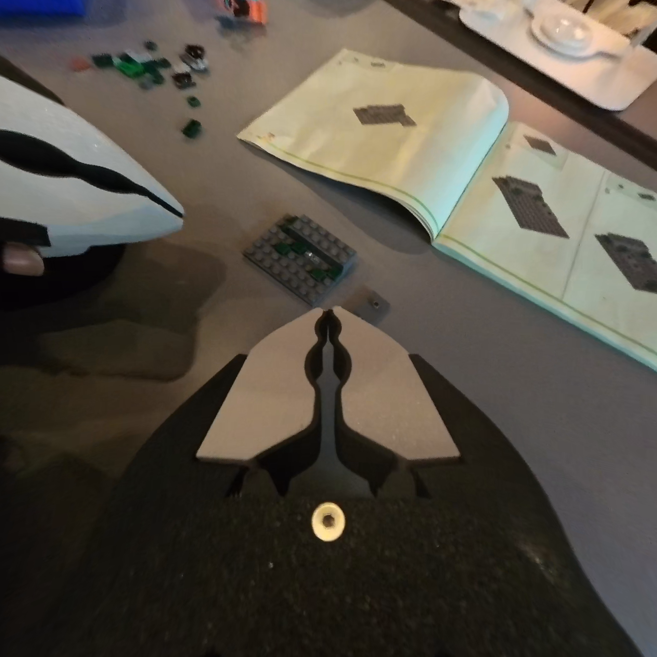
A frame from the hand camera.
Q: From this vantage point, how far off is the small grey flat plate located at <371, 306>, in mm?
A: 189 mm
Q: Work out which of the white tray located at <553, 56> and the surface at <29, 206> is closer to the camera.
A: the surface at <29, 206>
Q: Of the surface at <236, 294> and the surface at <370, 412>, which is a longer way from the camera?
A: the surface at <236, 294>
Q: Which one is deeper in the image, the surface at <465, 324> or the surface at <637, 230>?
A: the surface at <637, 230>
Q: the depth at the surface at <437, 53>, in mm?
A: 310 mm
